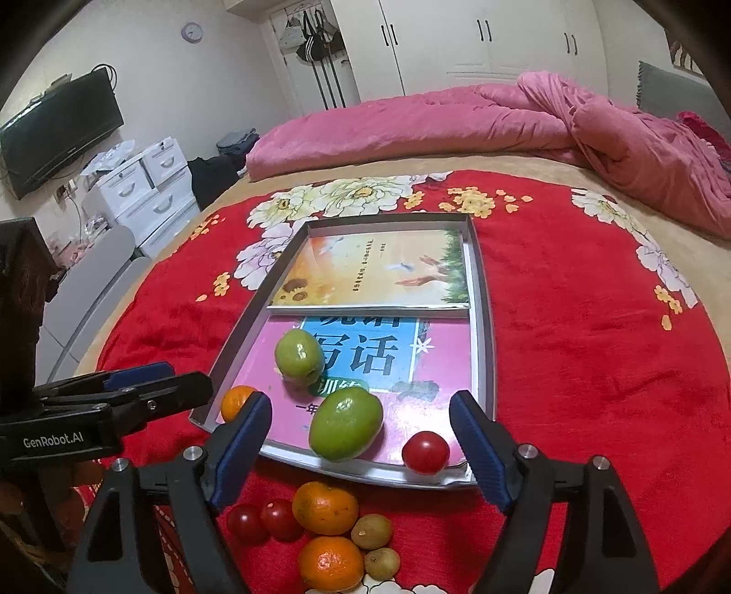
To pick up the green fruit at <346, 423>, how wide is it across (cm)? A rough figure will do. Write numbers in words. Four centimetres
